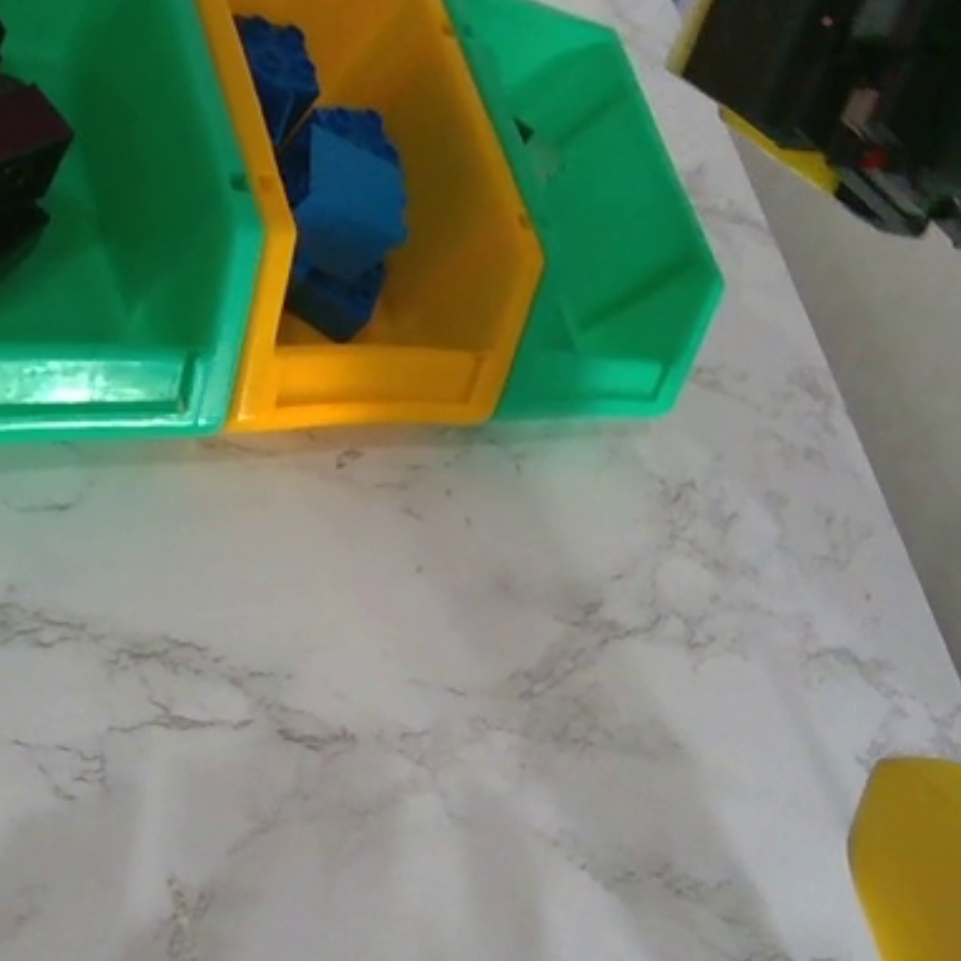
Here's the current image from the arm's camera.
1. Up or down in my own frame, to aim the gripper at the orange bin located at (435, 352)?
down
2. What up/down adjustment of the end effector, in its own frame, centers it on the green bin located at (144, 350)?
3.1 cm down
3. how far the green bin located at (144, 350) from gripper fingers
approx. 21.4 cm
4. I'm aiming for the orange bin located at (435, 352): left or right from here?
right
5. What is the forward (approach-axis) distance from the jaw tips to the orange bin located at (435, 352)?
approx. 26.8 cm
